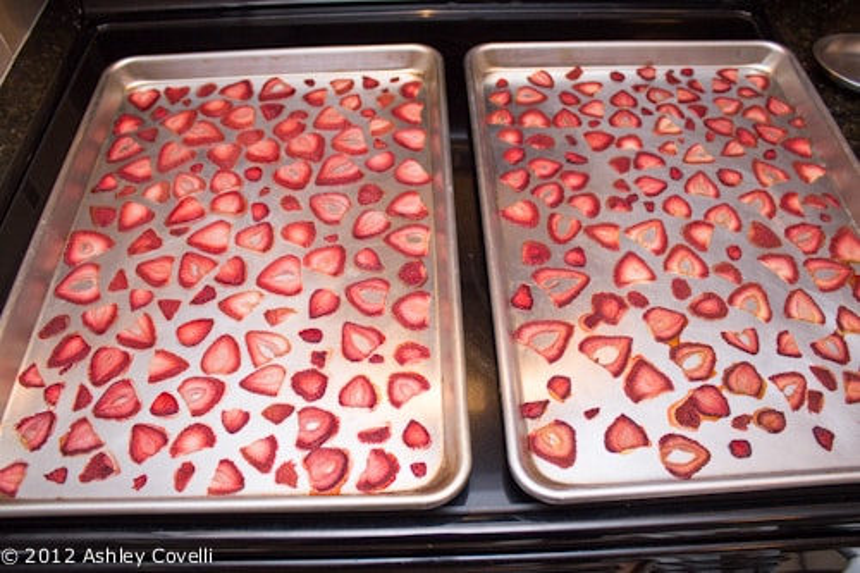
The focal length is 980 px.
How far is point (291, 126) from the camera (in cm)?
85.9
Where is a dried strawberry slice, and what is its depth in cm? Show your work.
Pixel: (608, 351)
Edge pixels: (580, 343), (628, 358)
Size in pixels = sqrt((628 - 580)^2 + (358 - 343)^2) = 50 px
Actual size: about 3.7 cm
Distance = focal length * actual size / size in pixels = 980 * 3.7 / 50 = 72.5 cm
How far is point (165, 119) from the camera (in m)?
0.865
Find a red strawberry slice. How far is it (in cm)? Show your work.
Pixel: (546, 338)
Edge pixels: (515, 332), (568, 341)
Size in pixels = sqrt((568 - 515)^2 + (341 - 332)^2) = 54 px
Actual size: about 3.9 cm
Distance = focal length * actual size / size in pixels = 980 * 3.9 / 54 = 70.8 cm
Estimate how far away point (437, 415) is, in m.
0.682
